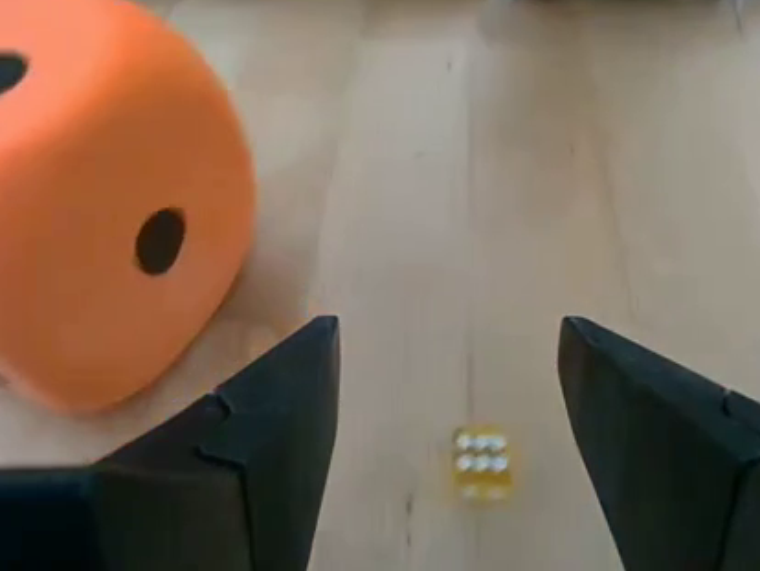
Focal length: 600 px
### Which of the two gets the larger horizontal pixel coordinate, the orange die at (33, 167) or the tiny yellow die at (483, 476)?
the tiny yellow die

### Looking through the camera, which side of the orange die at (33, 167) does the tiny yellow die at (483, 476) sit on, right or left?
right

